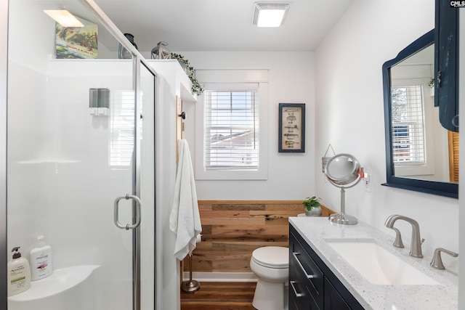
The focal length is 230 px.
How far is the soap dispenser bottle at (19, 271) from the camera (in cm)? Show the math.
Edge pixels: (19, 246), (19, 293)
Actual span ≈ 25.8 cm
Apparent span = 293 - 246 = 47 px
Distance from the camera = focal length × actual span / apparent span = 230 × 25.8 / 47 = 126.3 cm
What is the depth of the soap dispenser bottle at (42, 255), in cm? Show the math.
Edge pixels: (39, 235), (41, 279)
Actual span ≈ 27.1 cm
Apparent span = √((41 - 39)² + (279 - 235)²) = 44 px
Distance from the camera = focal length × actual span / apparent span = 230 × 27.1 / 44 = 141.7 cm
